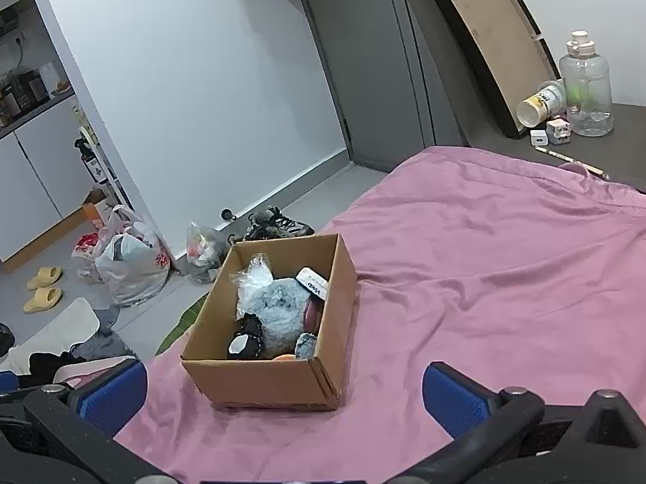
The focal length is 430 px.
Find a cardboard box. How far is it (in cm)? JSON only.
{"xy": [301, 383], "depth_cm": 42.6}
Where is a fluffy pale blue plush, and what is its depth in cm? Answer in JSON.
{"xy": [278, 305], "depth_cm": 53.3}
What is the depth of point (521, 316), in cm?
44.8
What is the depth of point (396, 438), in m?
0.392
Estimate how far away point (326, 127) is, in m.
1.862
